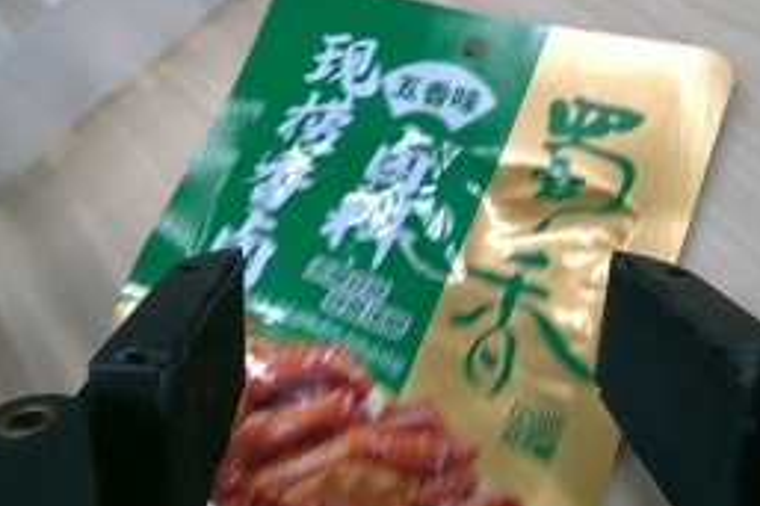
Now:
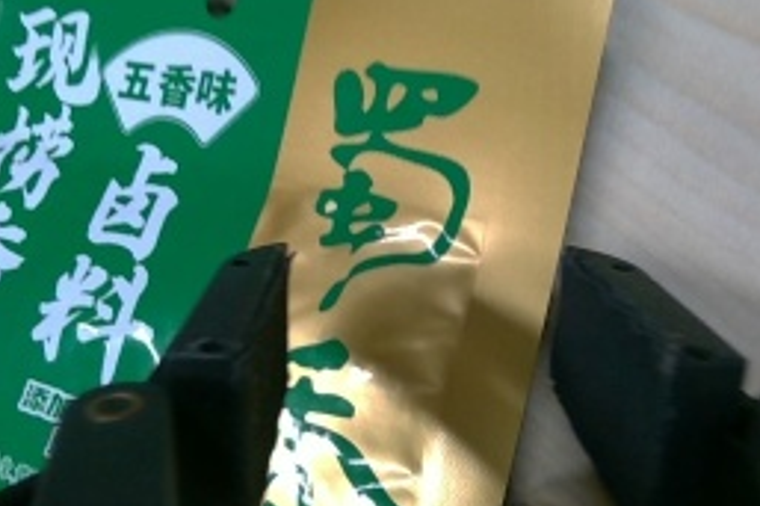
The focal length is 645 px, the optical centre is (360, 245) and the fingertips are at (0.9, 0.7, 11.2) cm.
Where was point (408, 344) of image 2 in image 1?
[588, 262]
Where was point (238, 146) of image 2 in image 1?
[477, 134]
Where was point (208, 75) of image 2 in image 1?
[460, 90]
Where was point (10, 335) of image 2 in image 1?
[301, 230]
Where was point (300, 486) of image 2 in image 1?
[509, 338]
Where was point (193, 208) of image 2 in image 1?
[443, 167]
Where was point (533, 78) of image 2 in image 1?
[677, 113]
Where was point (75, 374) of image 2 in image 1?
[351, 260]
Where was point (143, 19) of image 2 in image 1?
[416, 51]
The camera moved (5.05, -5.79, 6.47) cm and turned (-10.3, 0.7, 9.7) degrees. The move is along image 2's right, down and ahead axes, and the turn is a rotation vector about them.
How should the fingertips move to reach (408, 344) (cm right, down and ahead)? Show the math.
Same point in image 1: (588, 262)
Lens distortion: small
Corrected for the turn = (588, 262) rotated by (10.3, -0.7, -9.7) degrees = (573, 107)
Disparity in y = 107 - 344 = -237 px
Pixels from centre = 107 - 245 = -138 px
Depth = (focal length × move down - pixels from centre × move ahead) / disparity = (645 × (-5.79) - (-138) × 6.47) / (-237) = (-3734.55 - (-892.86)) / (-237) = -2841.69 / (-237) = 12.0 cm
Right of the camera = (x - centre x) × depth / focal length = (408 - 360) × 12.0 / 645 = 0.9 cm
Down from the camera = (y - centre y) × depth / focal length = (344 - 245) × 12.0 / 645 = 1.8 cm
Offset = (right, down, depth) - fingertips = (0.9, 1.8, 12.0) - (0.9, 0.7, 11.2) = (0.0, 1.1, 0.8) cm
Is that point where the fingertips would close? maybe
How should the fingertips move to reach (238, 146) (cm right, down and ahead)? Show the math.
Same point in image 1: (477, 134)
Lens distortion: small
Corrected for the turn = (477, 134) rotated by (10.3, -0.7, -9.7) degrees = (443, -9)
Disparity in x = 443 - 238 = 205 px
Pixels from centre = 443 - 360 = 83 px
Depth = (focal length × move right - pixels from centre × move ahead) / disparity = (645 × 5.05 - 83 × 6.47) / 205 = (3257.25 - 537.01) / 205 = 2720.24 / 205 = 13.3 cm
Right of the camera = (x - centre x) × depth / focal length = (238 - 360) × 13.3 / 645 = -2.5 cm
Down from the camera = (y - centre y) × depth / focal length = (146 - 245) × 13.3 / 645 = -2.0 cm
Offset = (right, down, depth) - fingertips = (-2.5, -2.0, 13.3) - (0.9, 0.7, 11.2) = (-3.4, -2.7, 2.1) cm
Is that point where the fingertips would close? no
